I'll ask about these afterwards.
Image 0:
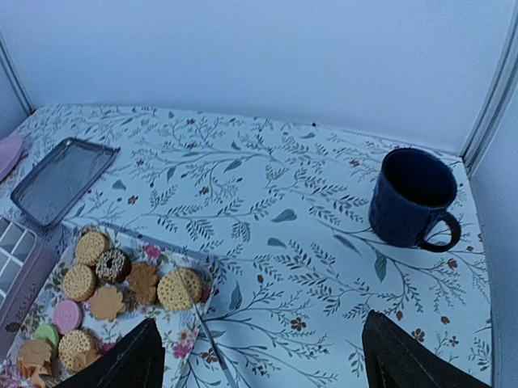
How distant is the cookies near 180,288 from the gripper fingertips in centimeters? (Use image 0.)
19.4 centimetres
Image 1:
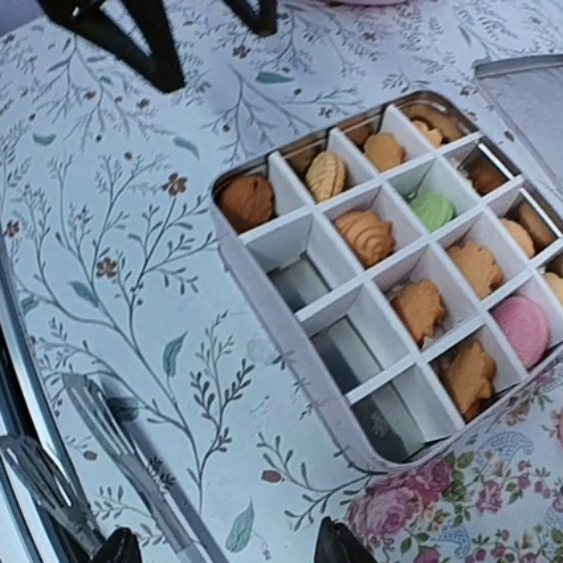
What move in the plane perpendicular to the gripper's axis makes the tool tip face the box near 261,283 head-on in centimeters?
1.8 centimetres to the right and 0.7 centimetres up
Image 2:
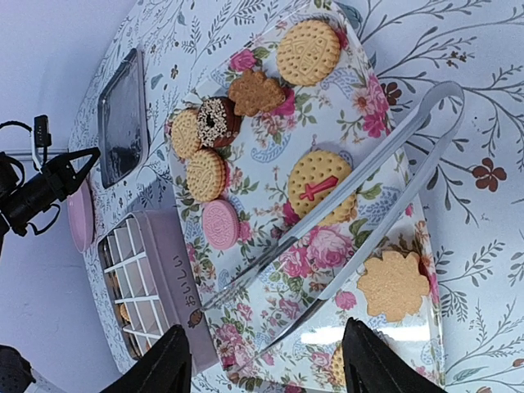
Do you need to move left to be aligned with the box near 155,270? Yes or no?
yes
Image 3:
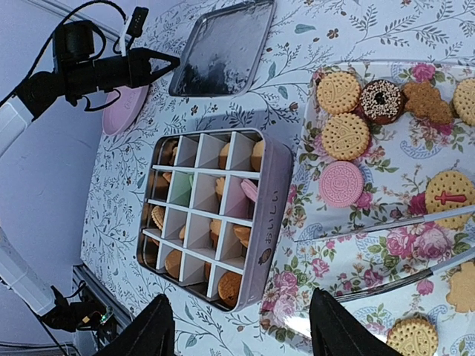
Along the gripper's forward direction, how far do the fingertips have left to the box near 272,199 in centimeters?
14.5 centimetres
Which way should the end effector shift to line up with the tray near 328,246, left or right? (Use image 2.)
right
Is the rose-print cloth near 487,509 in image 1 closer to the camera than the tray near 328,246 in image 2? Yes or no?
no
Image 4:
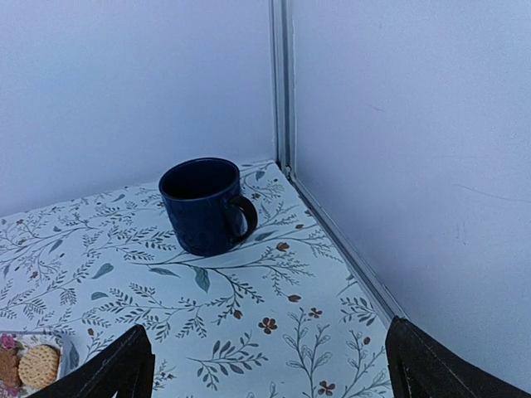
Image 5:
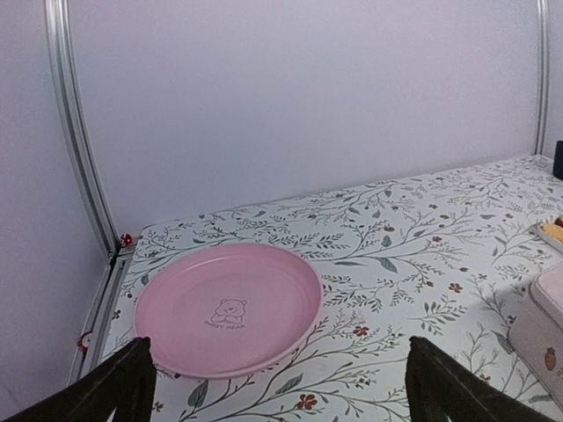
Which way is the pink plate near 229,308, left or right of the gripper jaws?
left
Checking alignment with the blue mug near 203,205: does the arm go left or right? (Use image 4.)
left
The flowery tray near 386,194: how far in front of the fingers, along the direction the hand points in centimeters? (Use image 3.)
11.0 centimetres
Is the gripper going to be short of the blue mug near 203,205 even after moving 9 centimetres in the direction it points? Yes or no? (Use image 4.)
yes
